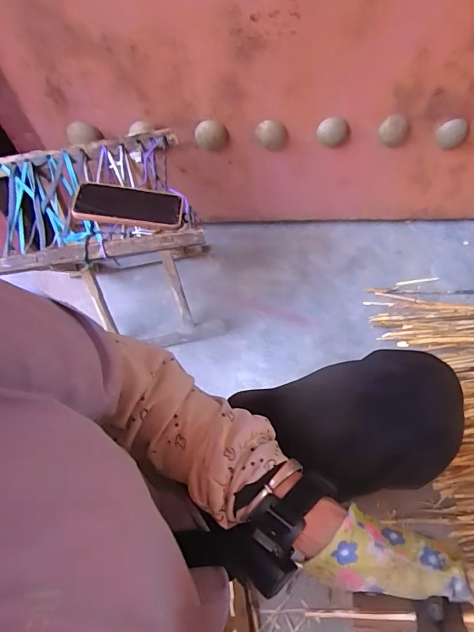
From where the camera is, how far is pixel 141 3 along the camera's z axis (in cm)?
71.8

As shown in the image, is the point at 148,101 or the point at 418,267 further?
the point at 418,267

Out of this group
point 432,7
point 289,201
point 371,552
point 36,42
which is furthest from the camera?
point 289,201

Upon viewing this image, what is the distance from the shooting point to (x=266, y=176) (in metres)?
0.970

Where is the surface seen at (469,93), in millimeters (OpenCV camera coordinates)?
(428, -396, 786)

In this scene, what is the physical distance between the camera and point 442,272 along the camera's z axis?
39.44 inches

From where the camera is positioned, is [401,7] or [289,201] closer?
[401,7]

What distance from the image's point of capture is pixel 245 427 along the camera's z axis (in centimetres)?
32.3

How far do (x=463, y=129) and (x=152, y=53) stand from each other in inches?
22.98

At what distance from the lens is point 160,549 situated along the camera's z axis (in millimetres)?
265

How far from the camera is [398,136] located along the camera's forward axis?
0.869 m

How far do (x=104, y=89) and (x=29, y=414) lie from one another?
0.755 m

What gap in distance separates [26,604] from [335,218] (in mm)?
1028

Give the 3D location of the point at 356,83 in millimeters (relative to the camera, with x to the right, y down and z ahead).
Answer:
(219, -401, 790)

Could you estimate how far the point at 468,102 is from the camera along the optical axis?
0.798 m

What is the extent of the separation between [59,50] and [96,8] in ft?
0.330

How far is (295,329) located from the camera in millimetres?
956

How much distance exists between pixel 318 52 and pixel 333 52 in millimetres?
25

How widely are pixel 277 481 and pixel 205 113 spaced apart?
29.54 inches

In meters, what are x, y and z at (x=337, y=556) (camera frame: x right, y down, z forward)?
(0.069, 0.166, 0.266)

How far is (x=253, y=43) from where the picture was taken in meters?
0.753

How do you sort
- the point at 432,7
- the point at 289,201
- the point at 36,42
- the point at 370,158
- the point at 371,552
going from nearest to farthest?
the point at 371,552 < the point at 432,7 < the point at 36,42 < the point at 370,158 < the point at 289,201
